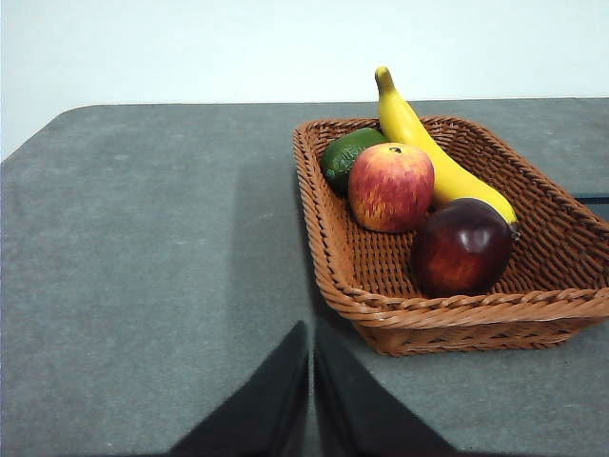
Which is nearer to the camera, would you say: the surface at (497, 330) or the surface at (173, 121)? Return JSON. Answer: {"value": "surface at (497, 330)"}
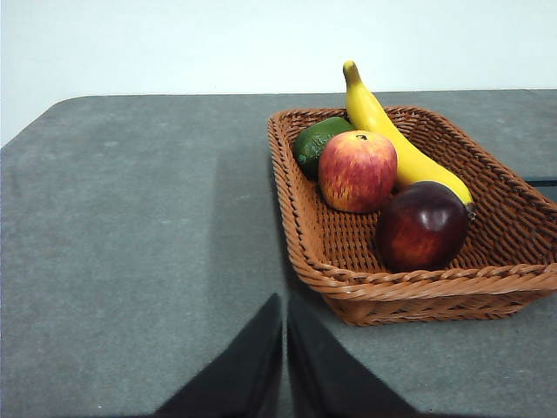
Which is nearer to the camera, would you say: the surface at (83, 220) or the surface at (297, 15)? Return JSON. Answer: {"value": "surface at (83, 220)"}
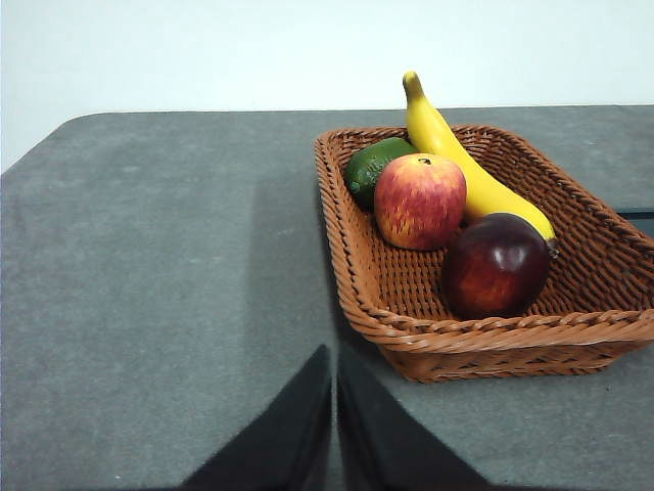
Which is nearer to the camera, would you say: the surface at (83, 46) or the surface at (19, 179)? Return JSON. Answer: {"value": "surface at (19, 179)"}
